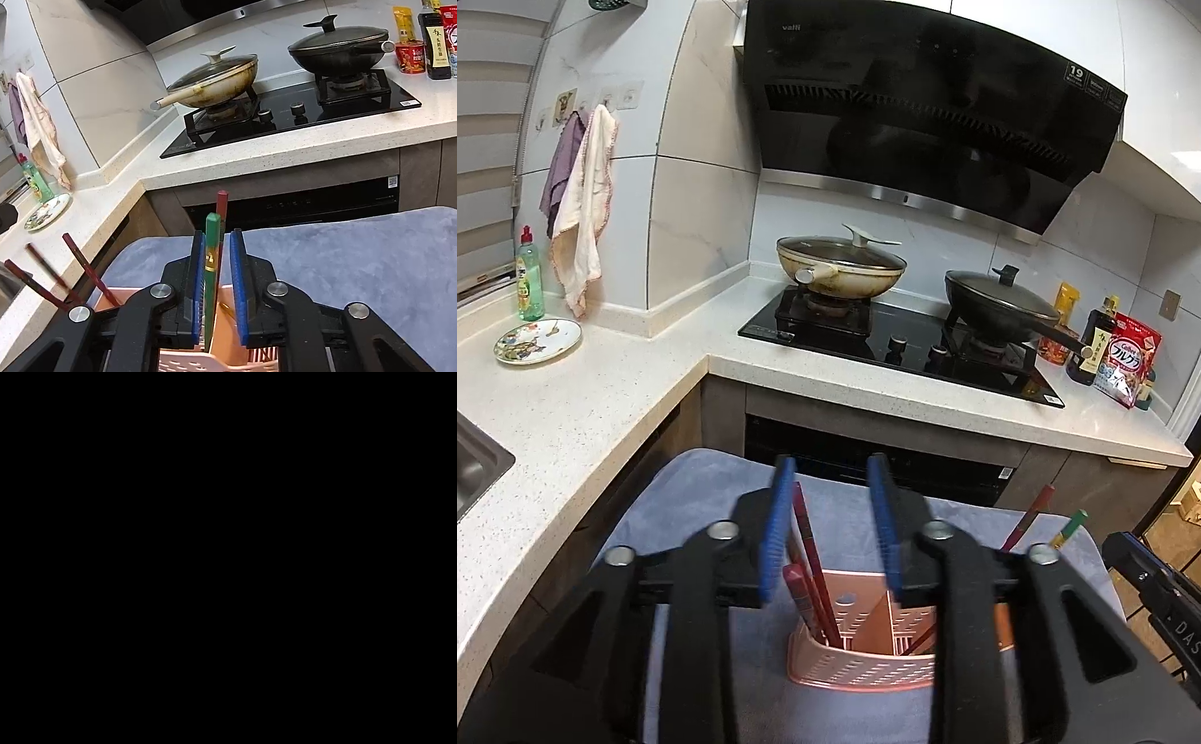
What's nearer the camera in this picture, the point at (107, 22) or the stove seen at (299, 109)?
the stove seen at (299, 109)

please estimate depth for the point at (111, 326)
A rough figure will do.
3 inches

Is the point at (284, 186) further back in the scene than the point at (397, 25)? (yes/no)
no

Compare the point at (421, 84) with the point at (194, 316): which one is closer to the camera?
the point at (194, 316)

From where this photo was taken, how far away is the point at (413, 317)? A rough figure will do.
9 inches

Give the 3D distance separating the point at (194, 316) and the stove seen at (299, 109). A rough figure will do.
25 inches

